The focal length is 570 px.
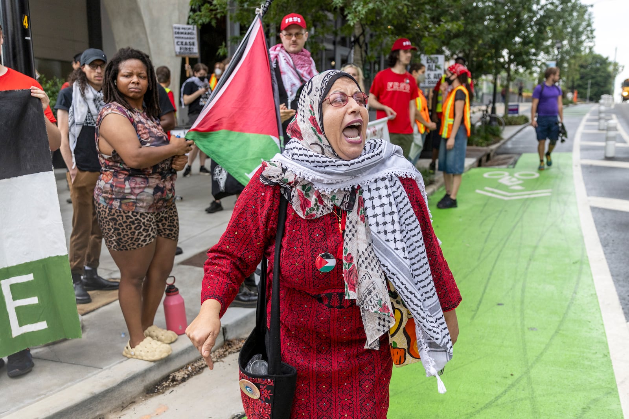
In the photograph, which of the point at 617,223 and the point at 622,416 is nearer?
the point at 622,416

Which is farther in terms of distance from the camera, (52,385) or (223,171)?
(223,171)

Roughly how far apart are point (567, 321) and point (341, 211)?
3374 millimetres

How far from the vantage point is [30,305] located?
3303 mm

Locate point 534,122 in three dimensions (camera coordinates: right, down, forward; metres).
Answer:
(4.45, -1.76, 11.60)

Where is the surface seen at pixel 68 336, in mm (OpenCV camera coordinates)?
(-1468, 760, 3428)

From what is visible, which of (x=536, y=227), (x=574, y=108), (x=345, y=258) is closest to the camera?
(x=345, y=258)

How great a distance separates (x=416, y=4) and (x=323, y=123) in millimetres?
7826

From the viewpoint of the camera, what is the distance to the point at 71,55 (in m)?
12.1

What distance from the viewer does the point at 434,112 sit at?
1126 cm

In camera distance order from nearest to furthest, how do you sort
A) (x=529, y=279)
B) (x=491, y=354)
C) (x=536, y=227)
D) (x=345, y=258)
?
1. (x=345, y=258)
2. (x=491, y=354)
3. (x=529, y=279)
4. (x=536, y=227)

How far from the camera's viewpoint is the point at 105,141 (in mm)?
3438

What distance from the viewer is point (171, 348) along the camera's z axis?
12.6ft

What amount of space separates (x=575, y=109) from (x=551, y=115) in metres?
44.3

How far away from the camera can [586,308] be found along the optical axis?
4891mm

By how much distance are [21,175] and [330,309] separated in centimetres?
221

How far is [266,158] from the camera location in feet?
13.6

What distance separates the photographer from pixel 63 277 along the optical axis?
11.2ft

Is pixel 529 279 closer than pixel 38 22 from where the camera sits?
Yes

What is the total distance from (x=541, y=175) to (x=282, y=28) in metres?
8.03

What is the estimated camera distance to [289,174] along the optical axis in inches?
78.5

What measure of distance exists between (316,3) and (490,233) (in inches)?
164

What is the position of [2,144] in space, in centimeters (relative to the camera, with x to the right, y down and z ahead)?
(-175, -37, 323)
